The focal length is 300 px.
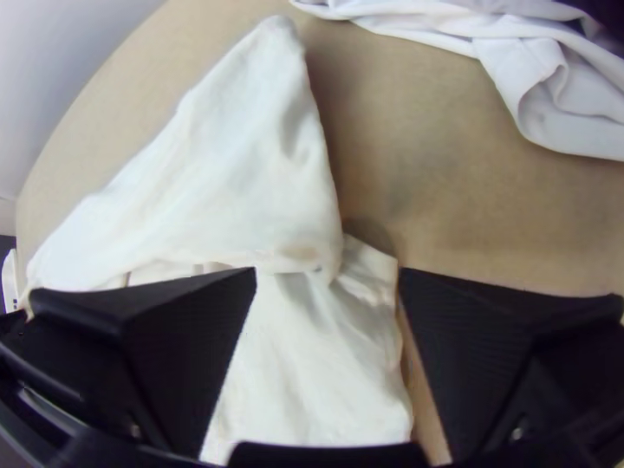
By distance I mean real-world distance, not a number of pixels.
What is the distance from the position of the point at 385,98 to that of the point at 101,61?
0.57 meters

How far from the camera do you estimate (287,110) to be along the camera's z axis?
0.13m

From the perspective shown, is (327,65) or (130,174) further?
(130,174)

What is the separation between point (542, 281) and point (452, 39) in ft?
0.43

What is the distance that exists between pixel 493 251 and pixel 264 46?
0.15 m

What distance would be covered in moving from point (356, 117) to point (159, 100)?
18.4 cm

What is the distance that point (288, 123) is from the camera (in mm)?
127

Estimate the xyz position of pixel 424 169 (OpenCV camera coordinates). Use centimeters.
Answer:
(5.4, -3.0, 13.4)

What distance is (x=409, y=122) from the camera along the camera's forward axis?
13.7 cm

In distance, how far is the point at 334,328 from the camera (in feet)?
0.49

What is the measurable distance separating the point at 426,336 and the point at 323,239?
0.188 feet

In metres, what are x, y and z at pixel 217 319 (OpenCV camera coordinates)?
(-0.028, 0.026, 0.084)

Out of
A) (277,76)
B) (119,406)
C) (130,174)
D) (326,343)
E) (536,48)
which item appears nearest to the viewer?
(119,406)

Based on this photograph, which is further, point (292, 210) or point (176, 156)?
point (176, 156)

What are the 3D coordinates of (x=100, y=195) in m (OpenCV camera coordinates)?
(-0.186, -0.027, 0.211)

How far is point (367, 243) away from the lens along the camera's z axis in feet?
0.47

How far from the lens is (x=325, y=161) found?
125 mm

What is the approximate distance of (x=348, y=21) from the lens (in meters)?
0.15

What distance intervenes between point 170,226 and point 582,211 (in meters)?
0.22

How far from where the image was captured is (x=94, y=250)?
0.720 ft

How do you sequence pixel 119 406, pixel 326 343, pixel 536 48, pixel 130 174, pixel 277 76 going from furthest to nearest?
pixel 130 174 > pixel 326 343 > pixel 277 76 > pixel 536 48 > pixel 119 406

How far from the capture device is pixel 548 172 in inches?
4.27

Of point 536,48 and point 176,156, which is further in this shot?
point 176,156
